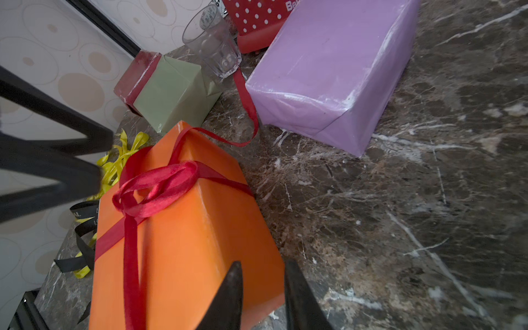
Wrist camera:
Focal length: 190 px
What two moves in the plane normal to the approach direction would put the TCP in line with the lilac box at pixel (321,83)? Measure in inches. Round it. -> 2 inches to the right / 3 inches up.
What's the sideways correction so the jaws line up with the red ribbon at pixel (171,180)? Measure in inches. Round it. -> 3 inches to the left.
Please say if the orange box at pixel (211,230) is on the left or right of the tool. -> Left.
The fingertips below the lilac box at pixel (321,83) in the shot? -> Yep.
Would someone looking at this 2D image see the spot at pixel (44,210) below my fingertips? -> Nope.
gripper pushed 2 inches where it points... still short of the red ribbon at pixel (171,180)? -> Yep.
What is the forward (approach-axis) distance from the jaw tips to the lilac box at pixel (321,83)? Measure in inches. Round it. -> Around 5 inches.
